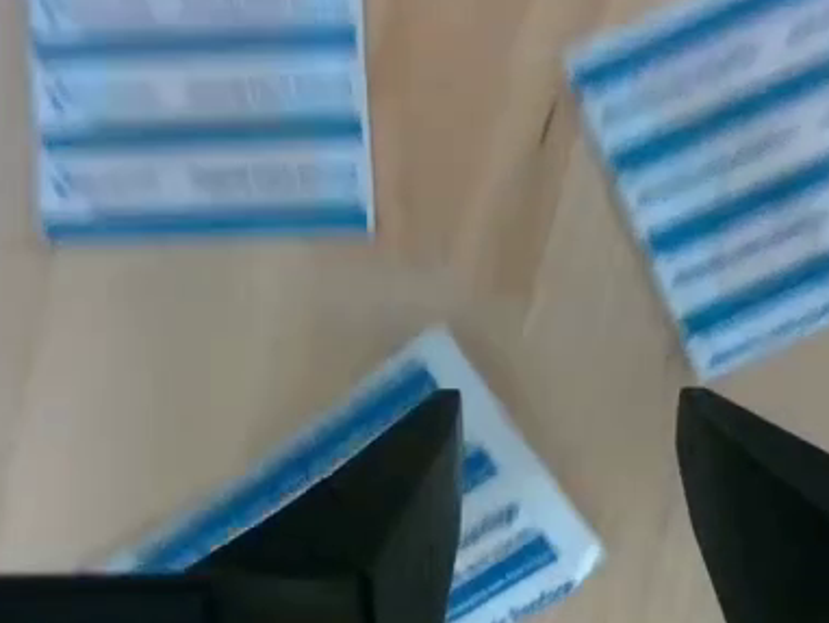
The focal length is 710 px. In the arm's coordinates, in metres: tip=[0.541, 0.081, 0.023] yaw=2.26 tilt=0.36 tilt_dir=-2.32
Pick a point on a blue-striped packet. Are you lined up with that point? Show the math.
Blue-striped packet: pixel (780, 133)
Where the gripper would land: (579, 406)
Gap right in the picture ≈ 0.035 m
Gap up in the picture ≈ 0.049 m
Picture right, in the arm's axes = (cos(yaw), sin(yaw)) = (cos(2.26), sin(2.26)) = (-0.636, 0.772)
Picture up, in the arm's axes = (-sin(yaw), cos(yaw)) = (-0.772, -0.636)
Move = gap right * picture right + gap up * picture up = 0.035 * (-0.636, 0.772) + 0.049 * (-0.772, -0.636) = (-0.060, -0.004) m
Goal = tip + move = (0.541, 0.081) + (-0.060, -0.004) = (0.481, 0.077) m
Distance to move = sqrt((-0.060)^2 + (-0.004)^2) = 0.060 m
Lined up (within 0.02 m)? 0.060 >= 0.02, so no
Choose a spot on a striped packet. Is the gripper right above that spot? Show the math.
Striped packet: pixel (202, 90)
Where the gripper would land: (579, 406)
Gap right in the picture ≈ -0.068 m
Gap up in the picture ≈ 0.056 m
Picture right, in the arm's axes = (cos(yaw), sin(yaw)) = (cos(2.26), sin(2.26)) = (-0.636, 0.772)
Picture up, in the arm's axes = (-sin(yaw), cos(yaw)) = (-0.772, -0.636)
Move = gap right * picture right + gap up * picture up = -0.068 * (-0.636, 0.772) + 0.056 * (-0.772, -0.636) = (0.000, -0.088) m
Goal = tip + move = (0.541, 0.081) + (0.000, -0.088) = (0.541, -0.007) m
Distance to move = sqrt(0.000^2 + (-0.088)^2) = 0.088 m
Lined up (within 0.02 m)? 0.088 >= 0.02, so no
